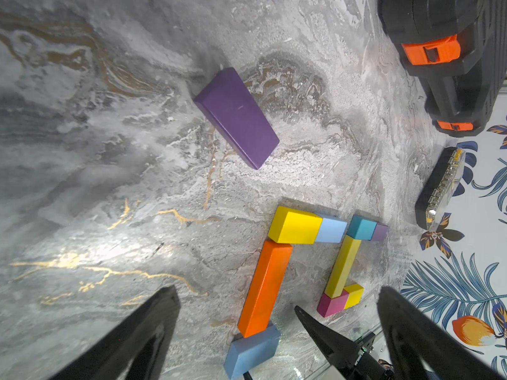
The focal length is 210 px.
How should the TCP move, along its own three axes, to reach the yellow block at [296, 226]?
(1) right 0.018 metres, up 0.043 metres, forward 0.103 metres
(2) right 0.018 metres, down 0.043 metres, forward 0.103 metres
2
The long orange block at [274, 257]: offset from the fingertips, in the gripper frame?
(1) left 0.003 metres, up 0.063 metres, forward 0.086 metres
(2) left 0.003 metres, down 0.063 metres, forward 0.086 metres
2
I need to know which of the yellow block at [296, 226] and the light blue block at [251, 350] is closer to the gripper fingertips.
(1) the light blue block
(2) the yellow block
2
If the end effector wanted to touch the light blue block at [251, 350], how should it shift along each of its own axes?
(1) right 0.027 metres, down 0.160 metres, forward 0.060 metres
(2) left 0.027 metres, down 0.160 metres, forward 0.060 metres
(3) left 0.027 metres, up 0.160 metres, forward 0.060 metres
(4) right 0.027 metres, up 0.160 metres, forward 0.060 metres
2
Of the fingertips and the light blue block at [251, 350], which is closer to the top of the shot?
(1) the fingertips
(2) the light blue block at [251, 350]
1
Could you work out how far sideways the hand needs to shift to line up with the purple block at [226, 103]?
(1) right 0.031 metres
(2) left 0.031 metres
2
